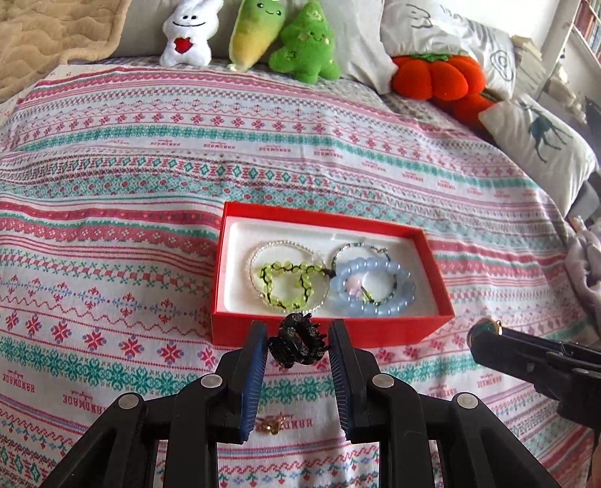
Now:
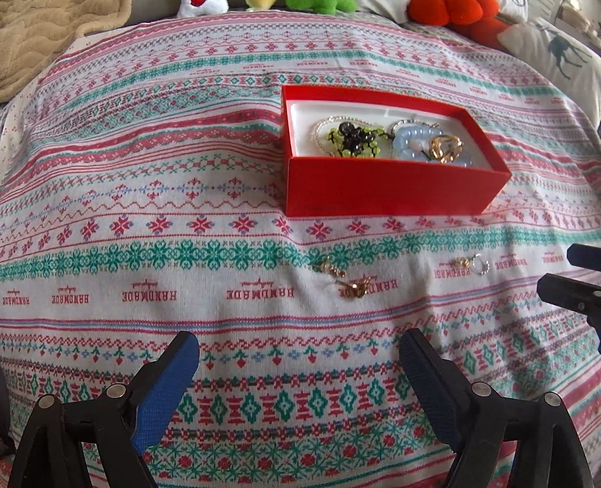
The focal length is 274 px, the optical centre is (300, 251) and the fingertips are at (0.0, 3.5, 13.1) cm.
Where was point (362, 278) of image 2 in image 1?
[278, 416]
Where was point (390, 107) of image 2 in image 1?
[338, 230]
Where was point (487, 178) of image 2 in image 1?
[425, 322]
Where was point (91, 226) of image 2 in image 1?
[34, 322]
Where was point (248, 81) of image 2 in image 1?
[201, 170]
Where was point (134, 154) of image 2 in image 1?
[79, 242]
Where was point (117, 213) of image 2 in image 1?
[57, 317]
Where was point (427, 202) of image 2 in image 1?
[357, 340]
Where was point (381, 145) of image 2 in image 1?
[316, 283]
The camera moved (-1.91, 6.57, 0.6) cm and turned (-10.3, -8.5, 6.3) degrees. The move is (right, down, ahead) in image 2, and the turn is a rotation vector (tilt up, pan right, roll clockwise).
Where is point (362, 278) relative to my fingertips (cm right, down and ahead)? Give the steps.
In image 1: (278, 416)
Lens distortion: too large to triangulate
Depth ≈ 17.8 cm
Right of the camera = (x − centre x) × depth ÷ focal length = (362 − 300) × 17.8 ÷ 274 = 4.0 cm
Down from the camera = (y − centre y) × depth ÷ focal length = (278 − 251) × 17.8 ÷ 274 = 1.8 cm
Offset = (right, down, depth) − fingertips = (4.0, 1.8, 17.8) − (0.0, 3.5, 13.1) = (4.0, -1.7, 4.7) cm
If I closed now, would that point be between the fingertips? no
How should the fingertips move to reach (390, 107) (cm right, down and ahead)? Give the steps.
In image 1: (338, 230)
Lens distortion: too large to triangulate
Depth ≈ 21.1 cm
Right of the camera ≈ 8.0 cm
Down from the camera ≈ -13.0 cm
Offset = (right, down, depth) − fingertips = (8.0, -13.0, 21.1) − (0.0, 3.5, 13.1) = (8.0, -16.5, 8.0) cm
If I closed now, would that point be between the fingertips? no
